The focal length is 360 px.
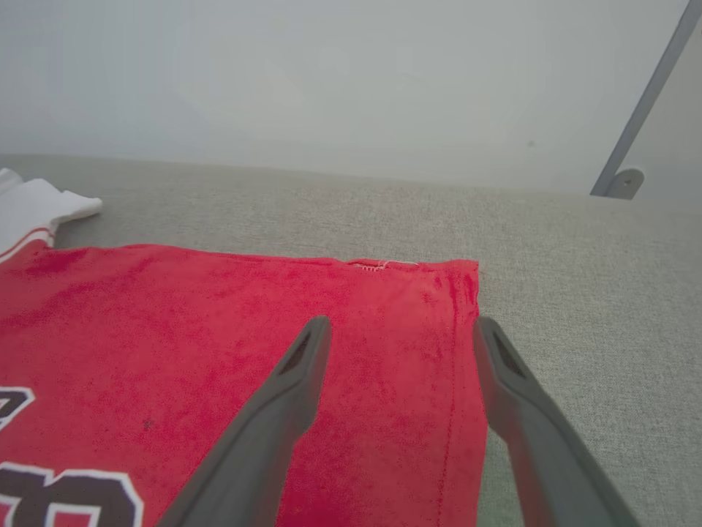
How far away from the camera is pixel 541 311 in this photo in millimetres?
202

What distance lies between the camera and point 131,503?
156 millimetres

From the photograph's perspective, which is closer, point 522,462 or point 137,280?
point 522,462

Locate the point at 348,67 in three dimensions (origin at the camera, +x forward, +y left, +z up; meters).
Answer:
(0.401, 0.003, 0.218)

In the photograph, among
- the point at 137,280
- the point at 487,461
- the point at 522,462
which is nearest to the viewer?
the point at 522,462

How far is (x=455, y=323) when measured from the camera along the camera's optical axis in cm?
19.9

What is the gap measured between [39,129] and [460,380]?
2.156ft

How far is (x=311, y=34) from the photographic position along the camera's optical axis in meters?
0.383

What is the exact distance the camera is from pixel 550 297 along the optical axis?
8.21 inches

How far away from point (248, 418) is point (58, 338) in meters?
0.202

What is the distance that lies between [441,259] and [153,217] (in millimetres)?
215

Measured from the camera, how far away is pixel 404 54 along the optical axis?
14.91 inches

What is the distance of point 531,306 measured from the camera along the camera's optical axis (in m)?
0.205

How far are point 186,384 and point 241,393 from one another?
0.099 feet

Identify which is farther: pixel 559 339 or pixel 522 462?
pixel 559 339

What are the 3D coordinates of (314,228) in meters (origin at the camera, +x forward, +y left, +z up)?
(0.264, 0.026, 0.025)

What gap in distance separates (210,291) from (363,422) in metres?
0.123

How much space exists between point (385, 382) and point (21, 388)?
0.188 m

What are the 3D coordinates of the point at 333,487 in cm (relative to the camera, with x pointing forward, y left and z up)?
(15.4, 0.7, -9.6)

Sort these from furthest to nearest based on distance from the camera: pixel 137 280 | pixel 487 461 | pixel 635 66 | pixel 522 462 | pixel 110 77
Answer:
pixel 110 77, pixel 635 66, pixel 137 280, pixel 487 461, pixel 522 462

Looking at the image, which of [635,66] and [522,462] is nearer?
[522,462]

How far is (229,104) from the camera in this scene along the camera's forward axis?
18.15 inches

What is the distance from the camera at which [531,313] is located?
0.661 feet
